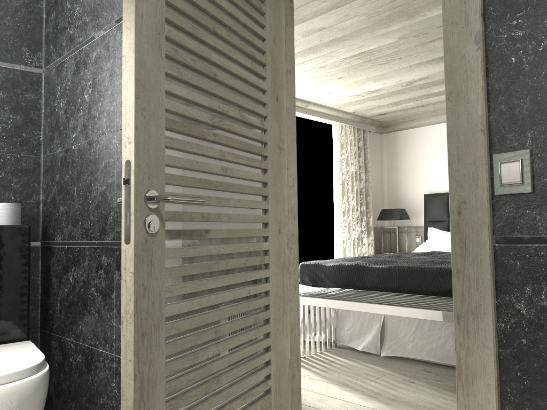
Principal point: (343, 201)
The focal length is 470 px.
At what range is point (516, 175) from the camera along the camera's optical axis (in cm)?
140

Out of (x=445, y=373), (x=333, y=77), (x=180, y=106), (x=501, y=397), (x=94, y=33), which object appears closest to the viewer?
(x=501, y=397)

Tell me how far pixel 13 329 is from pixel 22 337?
68mm

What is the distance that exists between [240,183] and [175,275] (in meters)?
0.58

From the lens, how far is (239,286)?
2.06m

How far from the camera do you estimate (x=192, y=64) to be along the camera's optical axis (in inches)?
70.2

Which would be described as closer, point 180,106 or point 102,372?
point 180,106

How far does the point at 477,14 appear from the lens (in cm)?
152

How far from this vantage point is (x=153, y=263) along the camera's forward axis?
5.07 feet

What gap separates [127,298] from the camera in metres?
1.47

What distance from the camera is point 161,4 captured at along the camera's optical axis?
5.36ft

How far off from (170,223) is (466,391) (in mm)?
1159

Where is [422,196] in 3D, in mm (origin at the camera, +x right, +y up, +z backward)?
(1233, 75, -7259)

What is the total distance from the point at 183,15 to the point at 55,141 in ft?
5.35

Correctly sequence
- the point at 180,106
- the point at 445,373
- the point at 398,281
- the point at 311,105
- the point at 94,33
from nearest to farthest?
the point at 180,106 < the point at 94,33 < the point at 445,373 < the point at 398,281 < the point at 311,105

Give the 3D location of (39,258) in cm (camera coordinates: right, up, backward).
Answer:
(-194, -36, -298)

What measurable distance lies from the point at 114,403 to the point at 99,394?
6.7 inches

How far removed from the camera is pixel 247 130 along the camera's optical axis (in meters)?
2.14

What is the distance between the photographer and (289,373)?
241 centimetres

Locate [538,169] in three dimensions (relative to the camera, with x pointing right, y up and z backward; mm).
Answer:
(572, 94, -1368)

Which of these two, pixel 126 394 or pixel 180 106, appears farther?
pixel 180 106

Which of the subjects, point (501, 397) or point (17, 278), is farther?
point (17, 278)

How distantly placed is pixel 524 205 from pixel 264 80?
1459 millimetres
